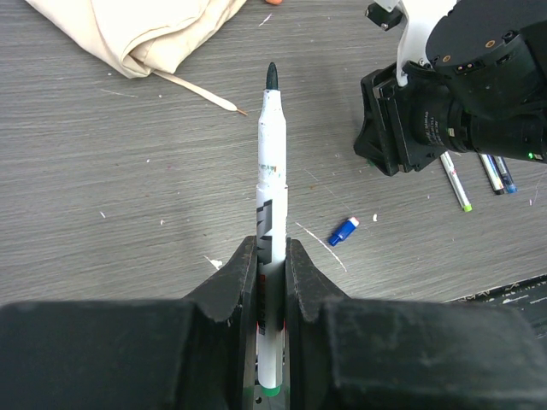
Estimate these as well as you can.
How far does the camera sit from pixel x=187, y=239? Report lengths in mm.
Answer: 342 millimeters.
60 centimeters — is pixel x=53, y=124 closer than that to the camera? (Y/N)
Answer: Y.
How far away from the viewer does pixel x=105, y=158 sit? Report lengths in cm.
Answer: 33.6 centimeters.
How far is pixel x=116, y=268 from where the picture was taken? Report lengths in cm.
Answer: 32.3 centimeters.
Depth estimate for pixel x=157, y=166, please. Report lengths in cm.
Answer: 34.6 centimeters.
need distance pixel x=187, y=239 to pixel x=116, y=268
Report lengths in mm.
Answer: 72 millimeters.
